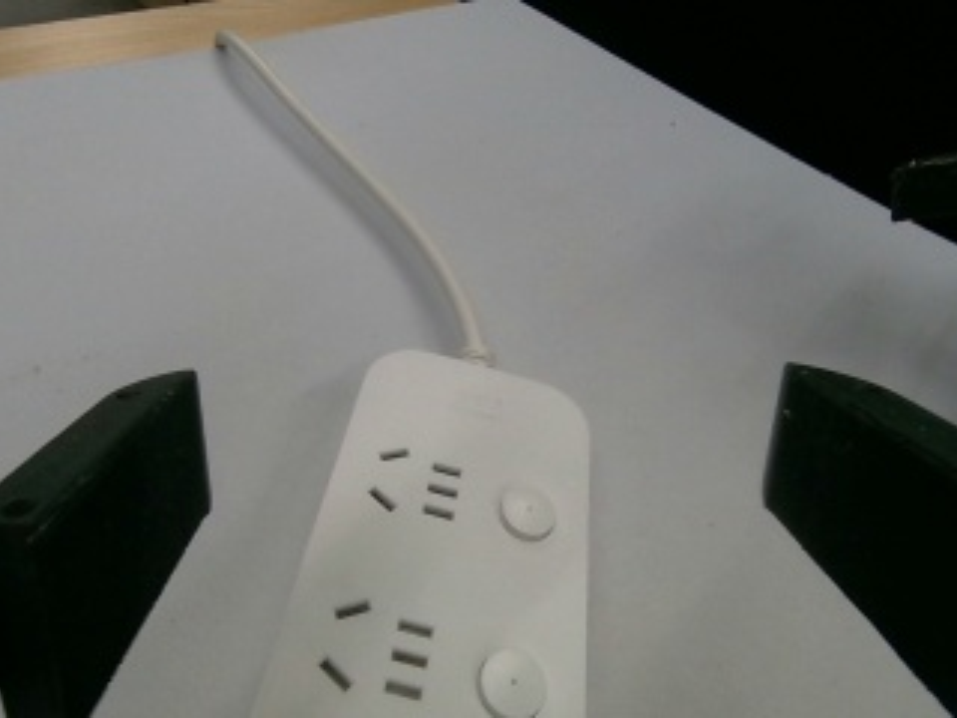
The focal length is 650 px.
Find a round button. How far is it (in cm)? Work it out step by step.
Location: (512, 680)
Edges: (479, 683), (542, 683)
Apparent size = 542 - 479 = 63 px
Real size ≈ 1.4 cm
Distance from the camera = focal length × real size / apparent size = 650 × 1.4 / 63 = 14.4 cm
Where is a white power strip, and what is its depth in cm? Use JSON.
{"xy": [435, 629], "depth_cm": 14.1}
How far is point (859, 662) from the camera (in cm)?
18.6
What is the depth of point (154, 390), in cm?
8.8
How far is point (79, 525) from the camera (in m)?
0.07
